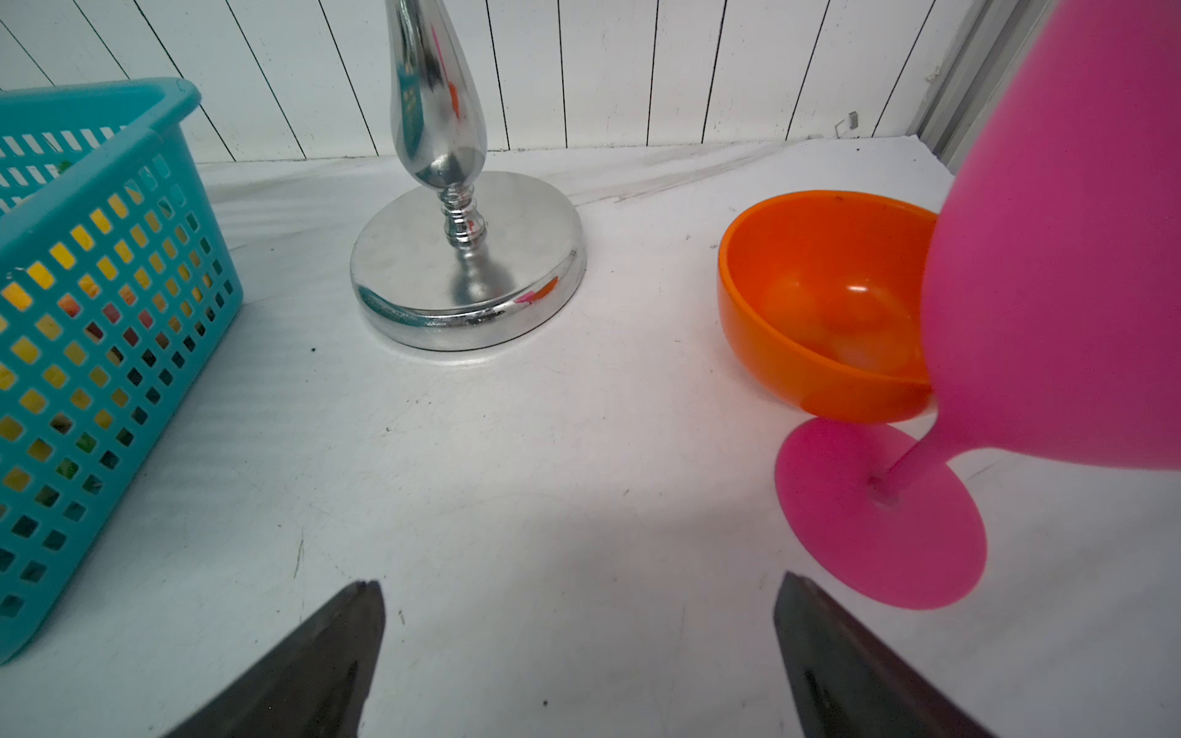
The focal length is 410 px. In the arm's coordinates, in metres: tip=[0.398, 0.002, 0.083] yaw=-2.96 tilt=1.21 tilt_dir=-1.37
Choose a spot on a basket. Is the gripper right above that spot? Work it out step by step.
Basket: at (120, 290)
Going straight down, the gripper lands at: (583, 663)
Gap right in the picture ≈ -0.200 m
Gap up in the picture ≈ 0.114 m
Picture right, in the arm's axes = (cos(yaw), sin(yaw)) = (cos(-2.96), sin(-2.96)) = (-0.984, -0.181)
Picture up, in the arm's axes = (-sin(yaw), cos(yaw)) = (0.181, -0.984)
Move = gap right · picture right + gap up · picture up = -0.200 · (-0.984, -0.181) + 0.114 · (0.181, -0.984) = (0.217, -0.076) m
Target = tip + move = (0.398, 0.002) + (0.217, -0.076) = (0.615, -0.074) m
Distance to move = √(0.217² + (-0.076)²) = 0.230 m
Lined up (within 0.02 m)? 0.230 ≥ 0.02, so no
